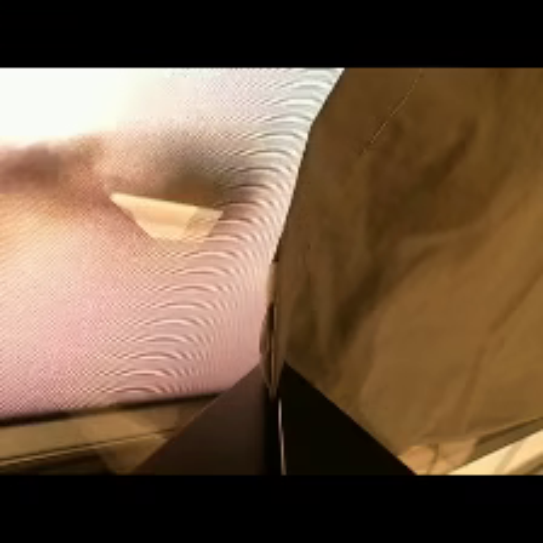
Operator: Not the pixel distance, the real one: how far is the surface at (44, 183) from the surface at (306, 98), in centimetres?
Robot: Best guess: 6.4 centimetres.
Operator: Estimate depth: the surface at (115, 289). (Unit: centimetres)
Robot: About 13.3 centimetres.
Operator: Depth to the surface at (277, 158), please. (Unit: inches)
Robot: About 5.6 inches.
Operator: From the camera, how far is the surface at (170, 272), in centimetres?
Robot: 14.0 centimetres, roughly.
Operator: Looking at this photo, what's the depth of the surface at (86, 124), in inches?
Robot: Its depth is about 4.3 inches.
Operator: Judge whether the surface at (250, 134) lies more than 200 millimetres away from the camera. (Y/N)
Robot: N.
